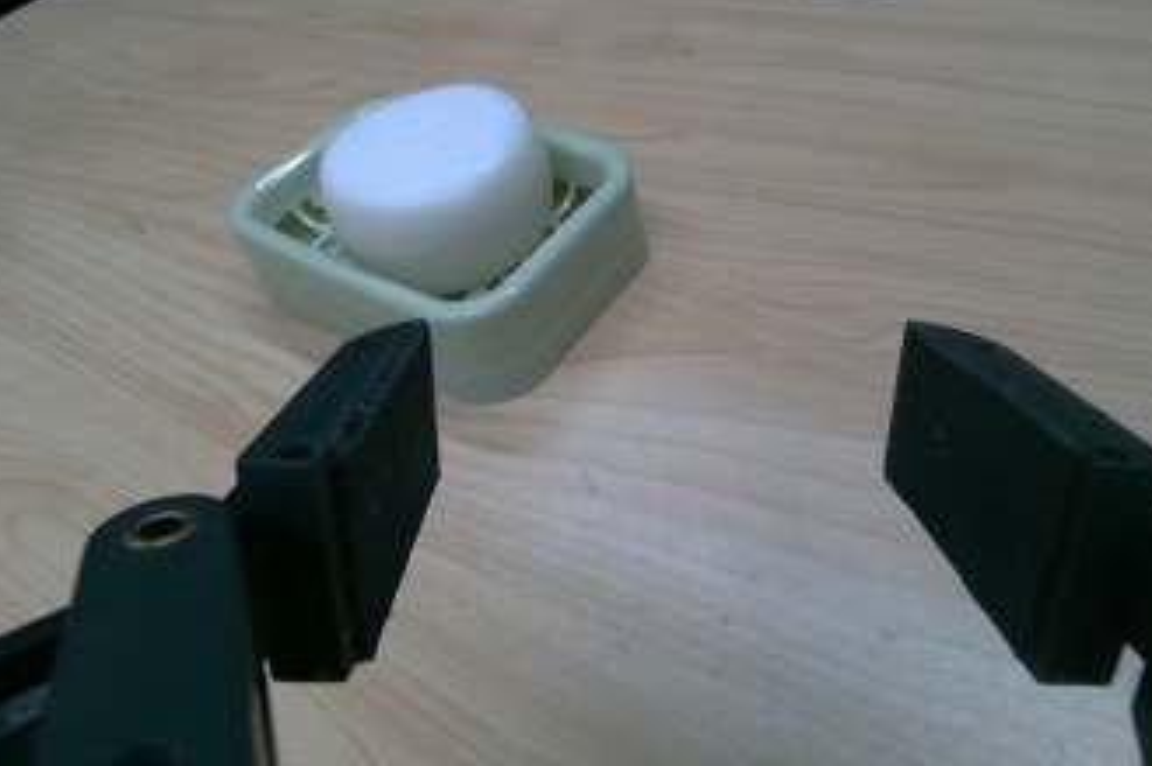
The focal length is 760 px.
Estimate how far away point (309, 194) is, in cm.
26.6
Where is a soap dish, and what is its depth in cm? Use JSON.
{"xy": [512, 323], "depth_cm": 20.0}
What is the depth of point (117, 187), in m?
0.337
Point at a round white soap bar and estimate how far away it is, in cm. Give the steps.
Location: (435, 169)
Edge pixels: (334, 226), (544, 156)
Size in pixels = √((544 - 334)² + (226 - 156)²) = 221 px
Physical size ≈ 6.2 cm
Distance from the camera = focal length · physical size / size in pixels = 760 · 6.2 / 221 = 21.3 cm
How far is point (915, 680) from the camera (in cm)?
14.9
